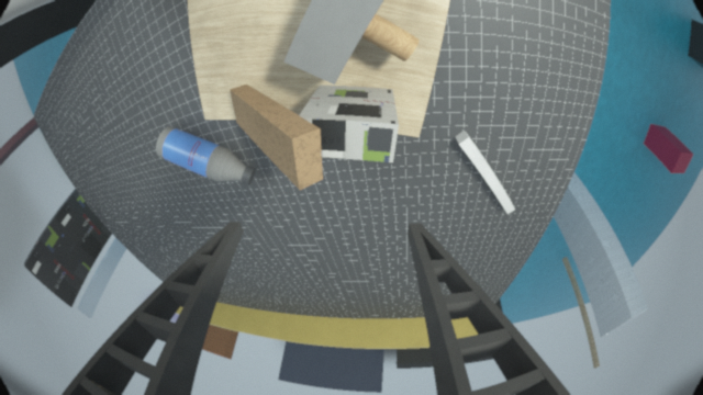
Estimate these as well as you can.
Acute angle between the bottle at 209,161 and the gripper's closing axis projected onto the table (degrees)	24
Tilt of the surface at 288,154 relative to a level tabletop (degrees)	45
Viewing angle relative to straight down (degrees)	44
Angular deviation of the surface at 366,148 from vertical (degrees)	90
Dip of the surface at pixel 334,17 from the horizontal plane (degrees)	0
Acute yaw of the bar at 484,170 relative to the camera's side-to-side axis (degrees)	43
